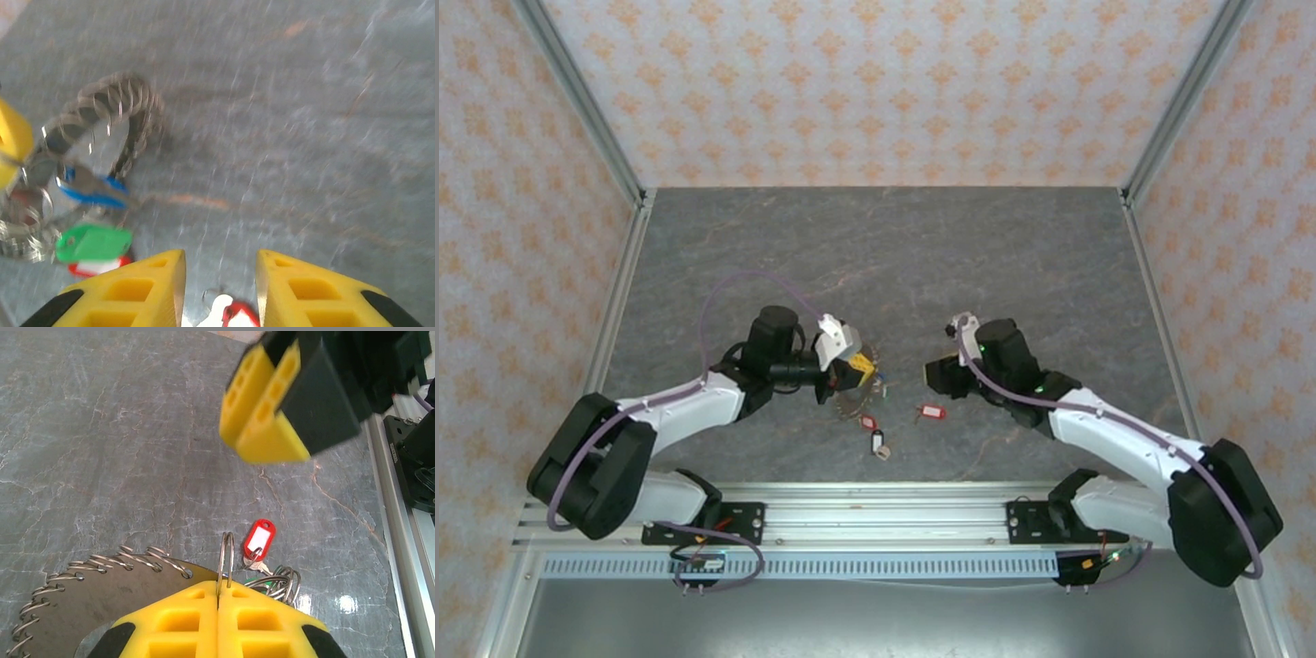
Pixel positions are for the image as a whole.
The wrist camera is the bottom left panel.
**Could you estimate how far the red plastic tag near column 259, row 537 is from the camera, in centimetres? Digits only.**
25

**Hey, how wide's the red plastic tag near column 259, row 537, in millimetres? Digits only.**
23

